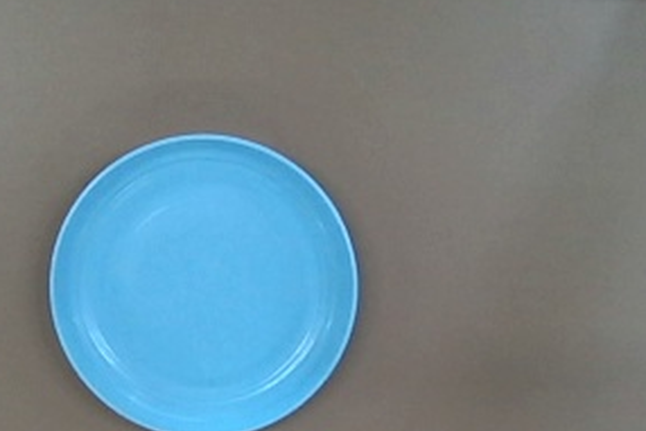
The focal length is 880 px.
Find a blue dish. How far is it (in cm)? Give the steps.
Position in the image: (204, 285)
Endpoints: (48, 286), (358, 286)
Size in the image = 358 - 48 = 310 px
Actual size ~ 20.3 cm
Distance from the camera = focal length * actual size / size in the image = 880 * 20.3 / 310 = 57.6 cm
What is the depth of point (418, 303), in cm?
59.2
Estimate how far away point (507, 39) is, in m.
0.56
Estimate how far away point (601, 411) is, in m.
0.61
